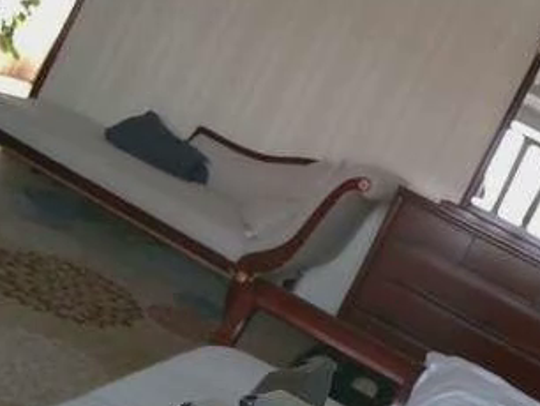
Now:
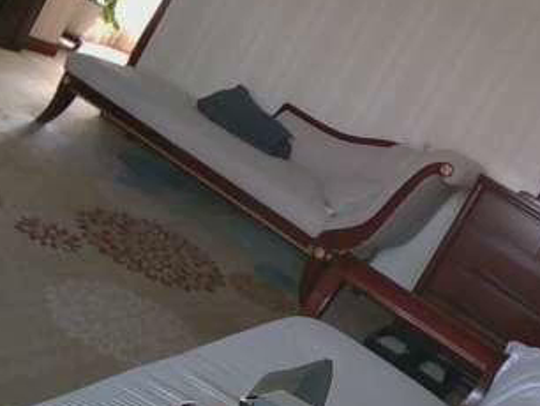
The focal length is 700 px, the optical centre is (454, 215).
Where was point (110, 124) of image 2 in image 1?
[12, 159]
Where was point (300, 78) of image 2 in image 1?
[213, 100]
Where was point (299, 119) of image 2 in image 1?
[213, 141]
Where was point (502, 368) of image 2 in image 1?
[419, 380]
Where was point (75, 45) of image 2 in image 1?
out of view
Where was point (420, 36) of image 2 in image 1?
[333, 51]
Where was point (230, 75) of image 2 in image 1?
[139, 101]
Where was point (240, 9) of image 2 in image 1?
[146, 33]
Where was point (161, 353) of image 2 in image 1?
[74, 395]
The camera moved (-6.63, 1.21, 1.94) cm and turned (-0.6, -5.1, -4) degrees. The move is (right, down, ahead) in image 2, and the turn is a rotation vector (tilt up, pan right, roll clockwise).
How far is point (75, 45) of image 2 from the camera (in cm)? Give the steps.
In image 1: out of view, so can't triangulate
Depth by eye ≈ 456.2 cm
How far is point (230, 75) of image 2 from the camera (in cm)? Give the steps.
In image 1: (139, 101)
Lens distortion: small
Corrected for the turn = (139, 101) rotated by (0.6, 5.1, 4) degrees = (219, 79)
Parallax in x = 219 − 230 = -11 px
Pixels from centre = 219 − 454 = -235 px
Depth = (focal length × move right − pixels from centre × move ahead) ÷ parallax = (700 × (-6.63) − (-235) × 1.94) ÷ (-11) = (-4641 − (-455.9)) ÷ (-11) = -4185.1 ÷ (-11) = 380.5 cm
